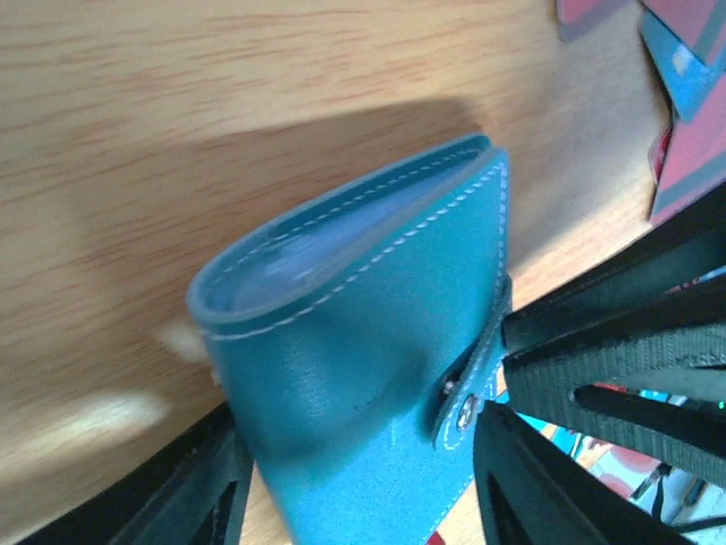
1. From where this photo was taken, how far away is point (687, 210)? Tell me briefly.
Approximately 11 cm.
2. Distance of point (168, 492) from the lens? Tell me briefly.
Around 6 cm.
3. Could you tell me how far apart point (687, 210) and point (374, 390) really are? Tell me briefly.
Somewhere around 9 cm.
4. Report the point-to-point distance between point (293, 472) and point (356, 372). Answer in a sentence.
That's roughly 2 cm.
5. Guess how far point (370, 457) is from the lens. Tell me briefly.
Roughly 9 cm.
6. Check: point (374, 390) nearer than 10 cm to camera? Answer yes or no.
yes
